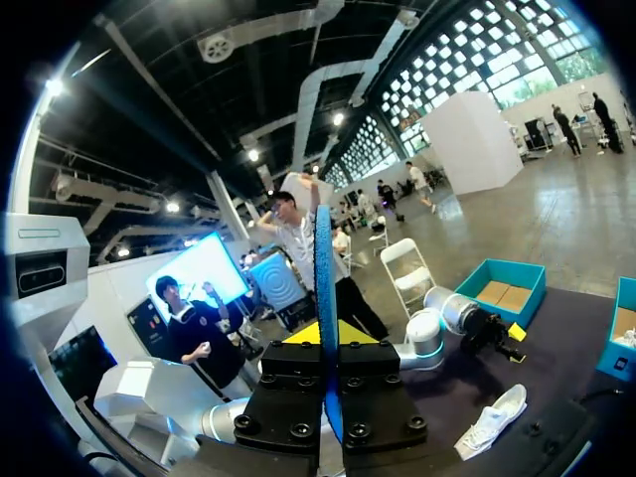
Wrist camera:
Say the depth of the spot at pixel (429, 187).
7.043 metres
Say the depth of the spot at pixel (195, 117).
3.610 metres
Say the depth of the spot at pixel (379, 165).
7.524 metres
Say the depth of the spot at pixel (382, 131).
6.950 metres
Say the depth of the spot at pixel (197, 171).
5.308 metres
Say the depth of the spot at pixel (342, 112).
6.584 metres
